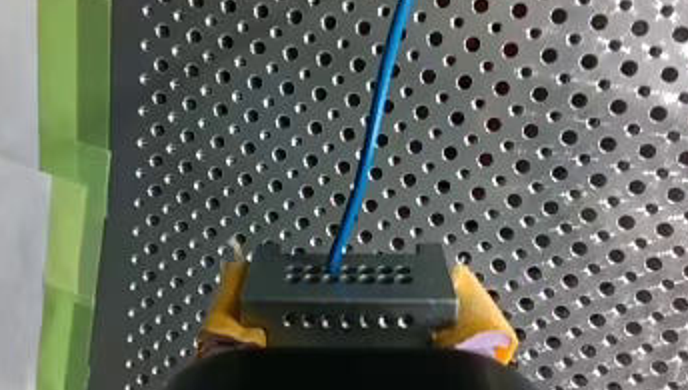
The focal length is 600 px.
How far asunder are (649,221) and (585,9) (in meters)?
0.119

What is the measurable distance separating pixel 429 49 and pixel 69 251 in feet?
0.909

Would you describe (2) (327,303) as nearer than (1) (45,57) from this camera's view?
Yes

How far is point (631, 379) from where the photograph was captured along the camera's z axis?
35.5 centimetres

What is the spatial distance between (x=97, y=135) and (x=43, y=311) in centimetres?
14.3

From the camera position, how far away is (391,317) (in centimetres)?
11.2

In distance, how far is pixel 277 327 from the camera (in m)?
0.115

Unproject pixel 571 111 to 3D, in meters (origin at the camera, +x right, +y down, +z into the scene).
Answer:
(0.121, -0.045, 0.324)

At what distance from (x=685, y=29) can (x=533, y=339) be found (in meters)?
0.187

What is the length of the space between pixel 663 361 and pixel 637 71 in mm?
166

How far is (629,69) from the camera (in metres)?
0.315

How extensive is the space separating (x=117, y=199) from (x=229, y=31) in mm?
136

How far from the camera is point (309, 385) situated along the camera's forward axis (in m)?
0.078

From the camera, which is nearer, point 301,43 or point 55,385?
point 301,43

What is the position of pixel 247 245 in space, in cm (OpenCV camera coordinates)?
(-6.2, 3.2, 38.5)

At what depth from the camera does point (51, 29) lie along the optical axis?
375mm

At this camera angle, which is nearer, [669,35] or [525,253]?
[669,35]

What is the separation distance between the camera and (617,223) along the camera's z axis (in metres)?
0.334

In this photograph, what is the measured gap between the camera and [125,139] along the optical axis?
38.4cm

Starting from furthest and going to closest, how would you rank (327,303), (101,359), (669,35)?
(101,359), (669,35), (327,303)

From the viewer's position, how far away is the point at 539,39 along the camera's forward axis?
31.8cm

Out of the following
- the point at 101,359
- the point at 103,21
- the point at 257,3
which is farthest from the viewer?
the point at 101,359

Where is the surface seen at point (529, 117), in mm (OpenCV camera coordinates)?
(101, -42, 329)
